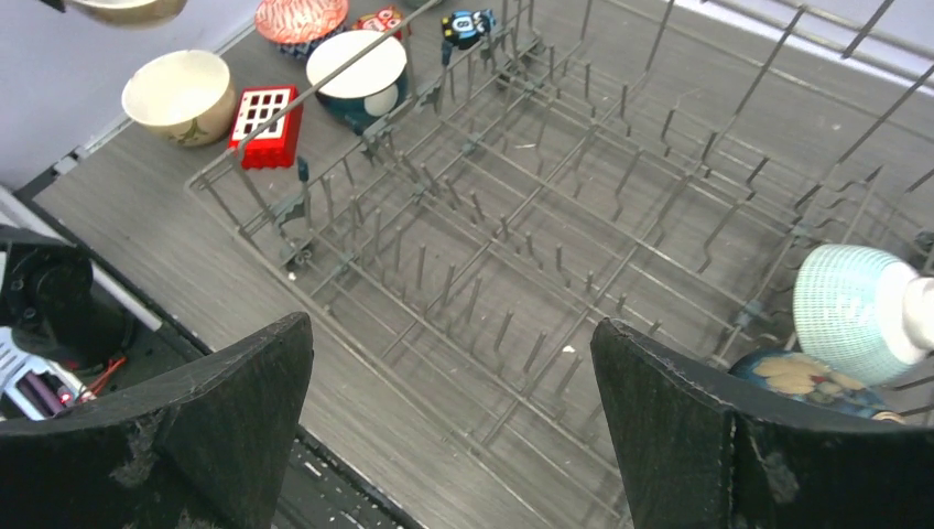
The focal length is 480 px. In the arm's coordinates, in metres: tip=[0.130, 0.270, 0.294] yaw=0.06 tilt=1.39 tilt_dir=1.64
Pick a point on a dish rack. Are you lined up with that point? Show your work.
Dish rack: at (568, 193)
Spot straight below the gripper: (478, 458)
Offset right in the image ≈ 0.102 m
Offset up in the image ≈ 0.265 m
Image right, in the arm's axes = (cos(yaw), sin(yaw)) = (cos(0.06), sin(0.06)) = (0.998, 0.060)
Image up, in the arm's axes = (-sin(yaw), cos(yaw)) = (-0.060, 0.998)
Move = offset right * image right + offset up * image up = 0.102 * (0.998, 0.060) + 0.265 * (-0.060, 0.998) = (0.086, 0.271) m
Target = tip + move = (0.130, 0.270) + (0.086, 0.271) = (0.216, 0.541) m
Distance to move = sqrt(0.086^2 + 0.271^2) = 0.284 m
Lined up (within 0.02 m)? 0.284 >= 0.02, so no
